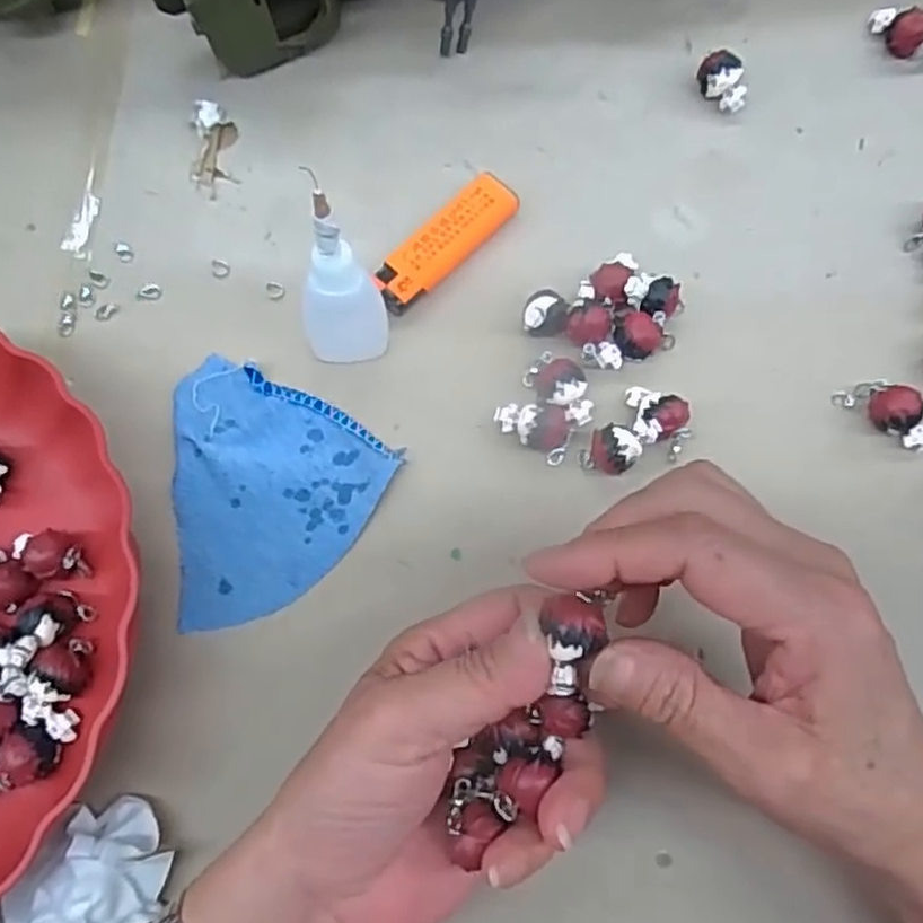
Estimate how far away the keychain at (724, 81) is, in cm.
38.4
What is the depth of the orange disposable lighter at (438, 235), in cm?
36.3
